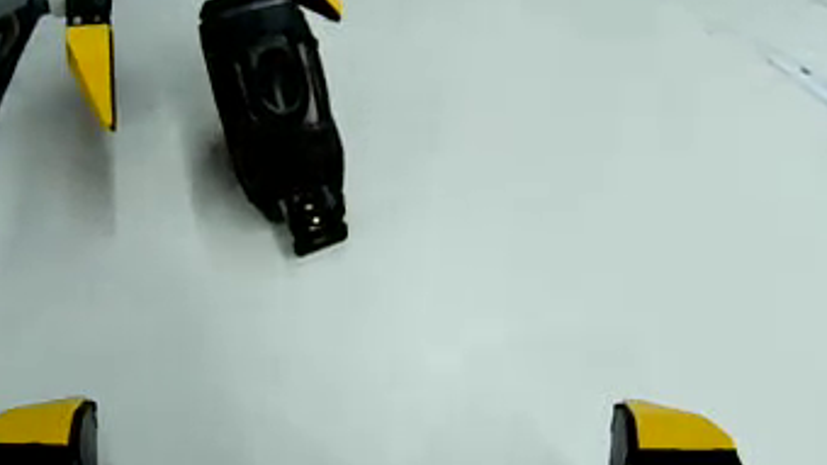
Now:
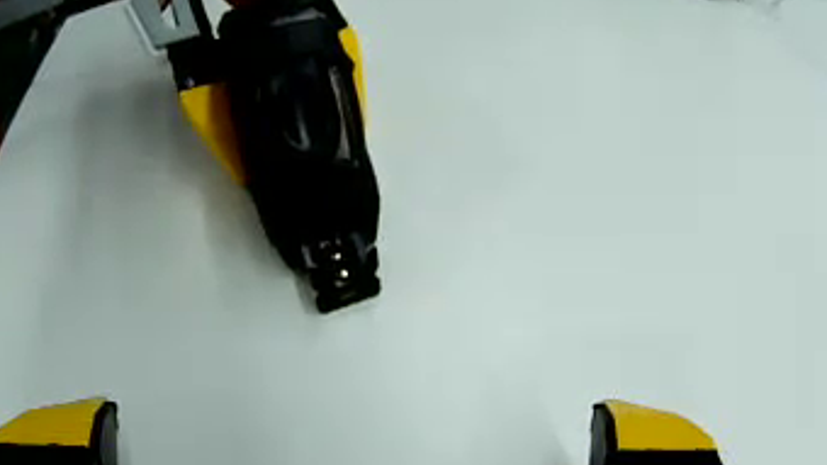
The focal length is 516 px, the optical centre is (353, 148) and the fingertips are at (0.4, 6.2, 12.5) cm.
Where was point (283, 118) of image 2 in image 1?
[262, 87]
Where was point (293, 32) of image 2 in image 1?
[266, 14]
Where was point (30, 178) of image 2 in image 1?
[19, 167]
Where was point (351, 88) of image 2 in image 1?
[317, 61]
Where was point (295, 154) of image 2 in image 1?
[272, 116]
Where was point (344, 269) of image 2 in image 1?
[316, 216]
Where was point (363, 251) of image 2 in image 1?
[332, 202]
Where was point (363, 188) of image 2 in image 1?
[331, 148]
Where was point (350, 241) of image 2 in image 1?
[321, 193]
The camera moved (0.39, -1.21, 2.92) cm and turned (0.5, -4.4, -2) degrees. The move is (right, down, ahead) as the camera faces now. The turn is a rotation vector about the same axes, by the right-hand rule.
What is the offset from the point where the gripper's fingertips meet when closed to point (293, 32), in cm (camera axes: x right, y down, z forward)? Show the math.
Match in image 1: (266, 14)
Lens distortion: too large to triangulate
Estimated depth ≈ 18.5 cm
Right of the camera = (x − centre x) × depth ÷ focal length = (293 − 353) × 18.5 ÷ 516 = -2.2 cm
Down from the camera = (y − centre y) × depth ÷ focal length = (32 − 148) × 18.5 ÷ 516 = -4.2 cm
From the fingertips = (right, down, depth) − fingertips = (-2.2, -4.2, 18.5) − (0.4, 6.2, 12.5) = (-2.6, -10.4, 6.0) cm
Between the fingers? no
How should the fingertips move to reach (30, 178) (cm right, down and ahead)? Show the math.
Match in image 1: (19, 167)
Lens distortion: too large to triangulate
Estimated depth ≈ 27.6 cm
Right of the camera ≈ -20.1 cm
Down from the camera ≈ 1.9 cm
From the fingertips = (right, down, depth) − fingertips = (-20.1, 1.9, 27.6) − (0.4, 6.2, 12.5) = (-20.5, -4.3, 15.1) cm
Between the fingers? no
